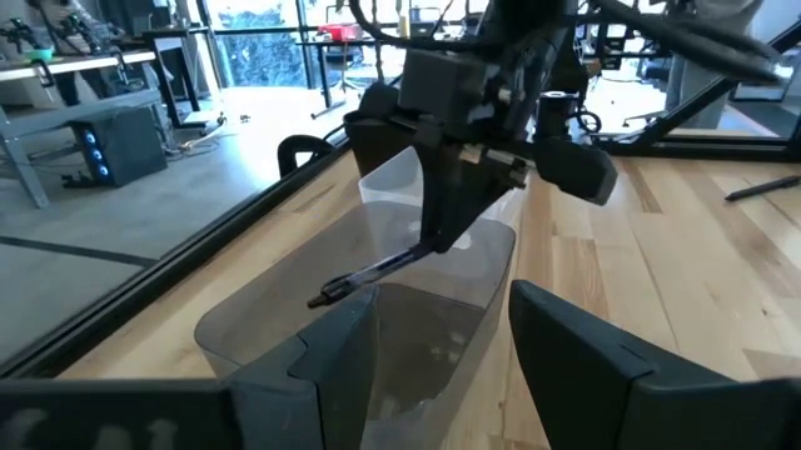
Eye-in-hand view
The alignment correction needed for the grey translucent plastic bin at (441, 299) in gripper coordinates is 2.2 cm to the right and 12.9 cm down.
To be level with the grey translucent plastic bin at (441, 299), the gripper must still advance 22.5 cm.
